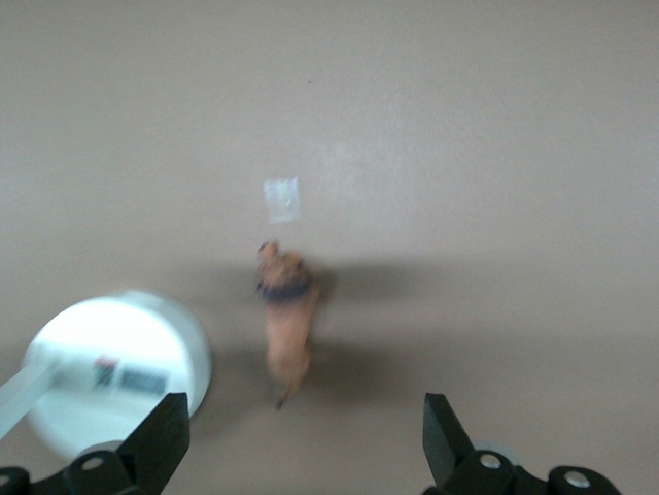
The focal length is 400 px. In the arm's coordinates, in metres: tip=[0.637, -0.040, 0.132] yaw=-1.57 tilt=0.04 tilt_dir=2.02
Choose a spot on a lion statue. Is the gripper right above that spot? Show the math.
Lion statue: at (285, 315)
Where the gripper would land: (325, 315)
Offset right in the picture ≈ -0.021 m
Offset up in the picture ≈ 0.016 m
Picture right, in the arm's axes = (cos(yaw), sin(yaw)) = (cos(-1.57), sin(-1.57)) = (0.001, -1.000)
Picture up, in the arm's axes = (-sin(yaw), cos(yaw)) = (1.000, 0.001)
Move = offset right × picture right + offset up × picture up = -0.021 × (0.001, -1.000) + 0.016 × (1.000, 0.001) = (0.016, 0.021) m
Target = tip + move = (0.637, -0.040) + (0.016, 0.021) = (0.653, -0.019) m
Length of the move = √(0.016² + 0.021²) = 0.026 m
Lined up (within 0.02 m)? 0.026 ≥ 0.02, so no
